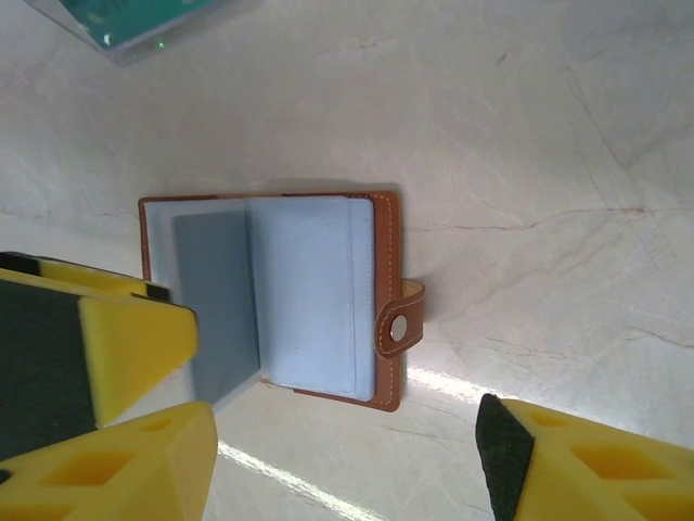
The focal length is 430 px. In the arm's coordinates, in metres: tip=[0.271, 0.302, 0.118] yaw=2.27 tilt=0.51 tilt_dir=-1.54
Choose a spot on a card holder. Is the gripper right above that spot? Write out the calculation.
Card holder: pixel (408, 297)
Going straight down, the gripper lands at: (444, 306)
Offset right in the picture ~ -0.008 m
Offset up in the picture ~ 0.011 m
Picture right, in the arm's axes = (cos(yaw), sin(yaw)) = (cos(2.27), sin(2.27)) = (-0.644, 0.765)
Picture up, in the arm's axes = (-sin(yaw), cos(yaw)) = (-0.765, -0.644)
Move = offset right * picture right + offset up * picture up = -0.008 * (-0.644, 0.765) + 0.011 * (-0.765, -0.644) = (-0.003, -0.013) m
Target = tip + move = (0.271, 0.302) + (-0.003, -0.013) = (0.268, 0.289) m
Distance to move = sqrt((-0.003)**2 + (-0.013)**2) = 0.013 m
Lined up (within 0.02 m)? 0.013 < 0.02, so yes
